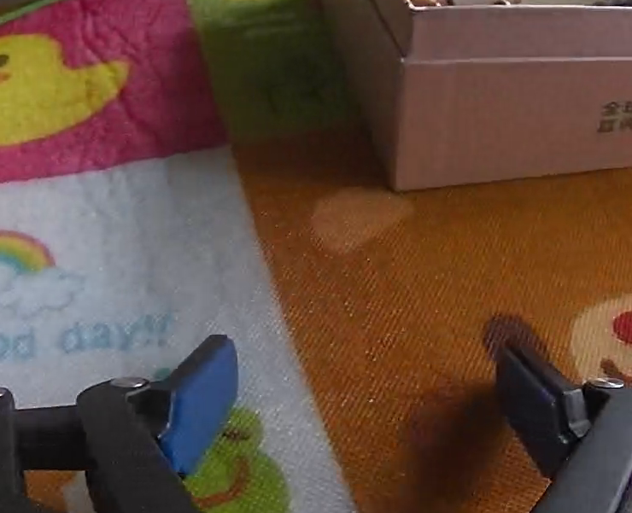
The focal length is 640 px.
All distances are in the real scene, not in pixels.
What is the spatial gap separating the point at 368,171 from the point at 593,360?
107mm

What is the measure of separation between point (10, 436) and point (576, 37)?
7.58 inches

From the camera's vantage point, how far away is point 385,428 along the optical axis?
157 millimetres

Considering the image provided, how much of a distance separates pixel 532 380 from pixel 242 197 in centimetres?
13.1

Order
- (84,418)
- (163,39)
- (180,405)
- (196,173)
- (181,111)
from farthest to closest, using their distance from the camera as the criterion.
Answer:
(163,39)
(181,111)
(196,173)
(180,405)
(84,418)

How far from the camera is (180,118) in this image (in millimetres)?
261

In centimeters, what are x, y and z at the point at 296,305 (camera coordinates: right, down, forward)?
(-0.6, 1.4, 18.7)

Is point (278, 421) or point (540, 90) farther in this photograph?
point (540, 90)

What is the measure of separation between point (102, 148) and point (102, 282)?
0.08 metres

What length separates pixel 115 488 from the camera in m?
0.07

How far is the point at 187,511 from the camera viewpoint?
7.0cm

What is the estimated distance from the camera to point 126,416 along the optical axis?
9.2 centimetres

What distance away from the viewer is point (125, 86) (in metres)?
0.28

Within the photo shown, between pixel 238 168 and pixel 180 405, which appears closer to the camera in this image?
pixel 180 405

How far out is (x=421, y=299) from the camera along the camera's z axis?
0.19m

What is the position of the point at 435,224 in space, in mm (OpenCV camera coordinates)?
(39, -10, 210)

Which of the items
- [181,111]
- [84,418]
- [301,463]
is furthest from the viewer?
[181,111]

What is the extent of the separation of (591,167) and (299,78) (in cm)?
13.5

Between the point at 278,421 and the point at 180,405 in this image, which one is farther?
the point at 278,421

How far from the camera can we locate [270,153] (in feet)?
0.79

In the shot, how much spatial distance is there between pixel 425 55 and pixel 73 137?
0.15 m

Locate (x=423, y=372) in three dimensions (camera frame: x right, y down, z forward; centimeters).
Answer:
(2.8, 3.1, 16.9)

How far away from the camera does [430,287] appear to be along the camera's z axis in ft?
0.62
